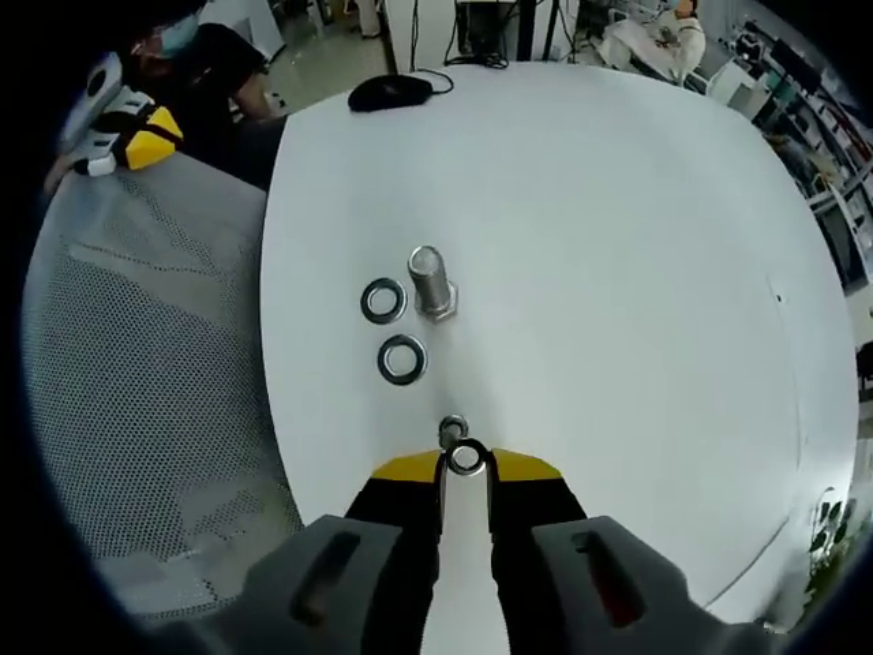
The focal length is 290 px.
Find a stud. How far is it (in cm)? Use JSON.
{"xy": [431, 280], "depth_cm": 15.2}
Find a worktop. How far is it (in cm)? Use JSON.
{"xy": [613, 273], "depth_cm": 21.3}
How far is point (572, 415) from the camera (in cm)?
18.7
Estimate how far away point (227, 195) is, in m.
0.219
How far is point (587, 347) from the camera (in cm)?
19.9
